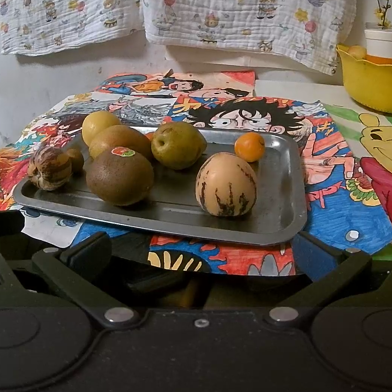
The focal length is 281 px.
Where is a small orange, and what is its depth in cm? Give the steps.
Position in the image: (249, 147)
Edges: (237, 139), (264, 154)
Size in the image = √((264 - 237)² + (154 - 139)²) = 31 px
Physical size ≈ 3.5 cm
Depth = focal length · physical size / size in the image = 281 · 3.5 / 31 = 31.7 cm
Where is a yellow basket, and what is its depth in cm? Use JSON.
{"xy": [387, 88], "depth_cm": 39.1}
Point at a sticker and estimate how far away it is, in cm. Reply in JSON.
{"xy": [124, 152], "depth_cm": 24.9}
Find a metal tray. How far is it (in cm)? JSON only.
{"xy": [278, 219], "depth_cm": 23.4}
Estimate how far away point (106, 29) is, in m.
0.590
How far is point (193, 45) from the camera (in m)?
0.566
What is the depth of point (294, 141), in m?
0.338
